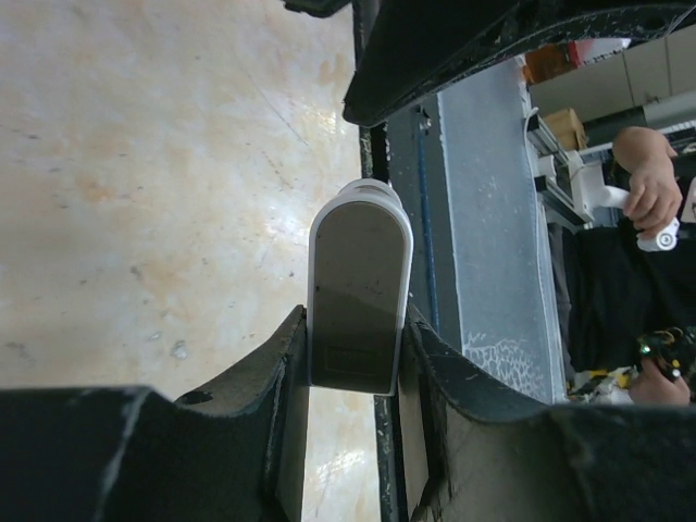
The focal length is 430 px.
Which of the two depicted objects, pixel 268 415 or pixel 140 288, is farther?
pixel 140 288

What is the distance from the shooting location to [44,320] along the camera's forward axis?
0.165m

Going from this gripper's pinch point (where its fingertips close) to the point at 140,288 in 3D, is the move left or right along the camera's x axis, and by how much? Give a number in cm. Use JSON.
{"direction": "left", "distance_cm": 10.0}

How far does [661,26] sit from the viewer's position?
0.482 ft

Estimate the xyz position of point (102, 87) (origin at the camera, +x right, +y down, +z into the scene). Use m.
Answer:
(-0.117, -0.081, 0.196)

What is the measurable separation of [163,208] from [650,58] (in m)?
4.270

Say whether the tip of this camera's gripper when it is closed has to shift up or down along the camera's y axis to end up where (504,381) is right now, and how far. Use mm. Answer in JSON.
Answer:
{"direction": "down", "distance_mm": 134}

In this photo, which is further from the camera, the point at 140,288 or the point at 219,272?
the point at 219,272

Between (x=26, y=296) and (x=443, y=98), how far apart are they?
0.474 m

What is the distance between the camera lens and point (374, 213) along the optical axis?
0.350 feet

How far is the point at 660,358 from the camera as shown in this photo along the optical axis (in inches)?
35.41

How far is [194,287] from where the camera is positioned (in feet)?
0.721

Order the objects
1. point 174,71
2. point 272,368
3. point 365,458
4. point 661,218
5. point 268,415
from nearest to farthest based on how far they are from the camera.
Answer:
point 268,415 < point 272,368 < point 174,71 < point 365,458 < point 661,218

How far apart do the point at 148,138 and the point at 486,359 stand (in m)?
0.434

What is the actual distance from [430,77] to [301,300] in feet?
0.573

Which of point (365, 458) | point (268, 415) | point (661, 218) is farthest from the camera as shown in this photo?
point (661, 218)

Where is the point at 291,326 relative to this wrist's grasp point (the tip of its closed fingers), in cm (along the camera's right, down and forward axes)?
(-1.9, -0.1, -2.8)

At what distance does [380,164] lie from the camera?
390mm

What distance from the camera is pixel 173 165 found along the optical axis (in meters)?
0.220

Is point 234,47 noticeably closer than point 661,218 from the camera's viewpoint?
Yes

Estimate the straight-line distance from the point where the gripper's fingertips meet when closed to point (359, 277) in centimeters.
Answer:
3.9

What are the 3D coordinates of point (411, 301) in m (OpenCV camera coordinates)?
(0.053, 0.037, 0.391)

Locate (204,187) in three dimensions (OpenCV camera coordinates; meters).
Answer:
(-0.082, -0.041, 0.234)

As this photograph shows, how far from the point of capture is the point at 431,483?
0.063 metres

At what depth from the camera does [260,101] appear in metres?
0.277

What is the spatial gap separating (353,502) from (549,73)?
0.925 meters

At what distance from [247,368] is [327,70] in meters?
0.309
